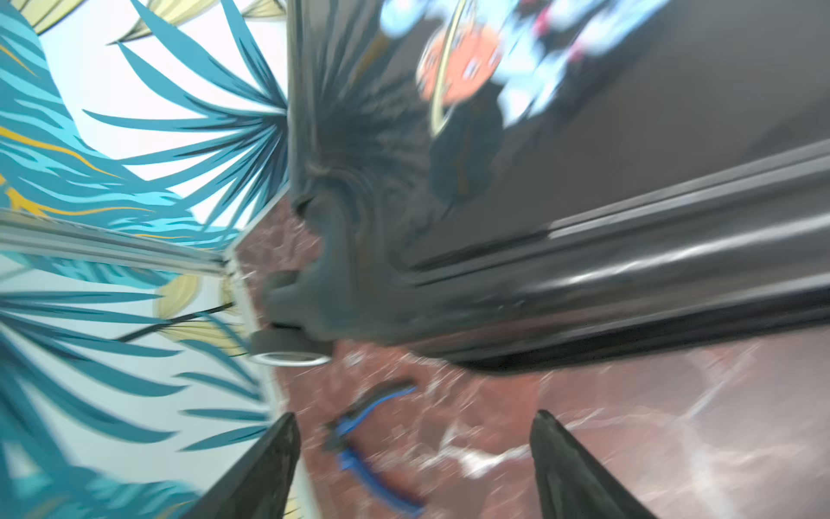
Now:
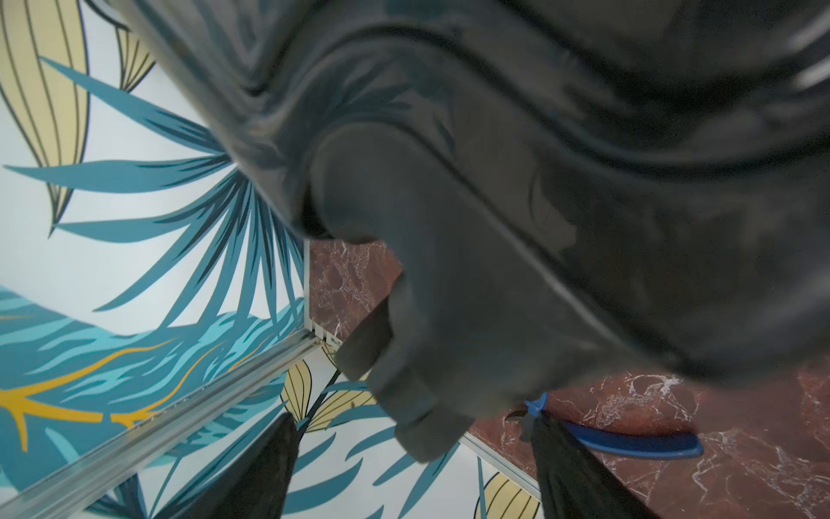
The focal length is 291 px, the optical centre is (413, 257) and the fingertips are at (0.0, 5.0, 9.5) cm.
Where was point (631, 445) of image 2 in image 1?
[382, 492]
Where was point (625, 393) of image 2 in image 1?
[402, 454]
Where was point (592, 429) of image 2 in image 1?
[366, 469]
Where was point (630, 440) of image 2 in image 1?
[384, 491]
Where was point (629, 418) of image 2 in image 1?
[393, 474]
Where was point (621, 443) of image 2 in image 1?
[377, 487]
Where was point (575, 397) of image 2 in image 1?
[373, 438]
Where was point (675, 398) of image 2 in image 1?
[425, 474]
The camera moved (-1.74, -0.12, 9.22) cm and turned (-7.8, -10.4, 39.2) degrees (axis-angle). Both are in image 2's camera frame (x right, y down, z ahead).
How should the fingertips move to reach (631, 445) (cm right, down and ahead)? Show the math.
Same point in image 1: (382, 492)
Lens distortion: small, but non-square pixels can throw off triangulation
Depth ≈ 25.1 cm
Right of the camera ≈ 18.9 cm
Down from the camera ≈ 15.2 cm
From the fingertips = (right, down, depth) - fingertips = (18.9, 15.2, 25.1) - (0.0, 5.0, 9.5) = (18.9, 10.2, 15.6) cm
Between the fingers? no
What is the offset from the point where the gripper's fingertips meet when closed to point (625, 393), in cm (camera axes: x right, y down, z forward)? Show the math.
Same point in image 1: (402, 454)
Lens distortion: small, but non-square pixels can throw off triangulation
Depth ≈ 25.4 cm
Right of the camera ≈ 18.6 cm
Down from the camera ≈ 11.1 cm
From the fingertips = (right, down, depth) - fingertips = (18.6, 11.1, 25.4) - (0.0, 5.0, 9.5) = (18.6, 6.1, 15.9) cm
Between the fingers? no
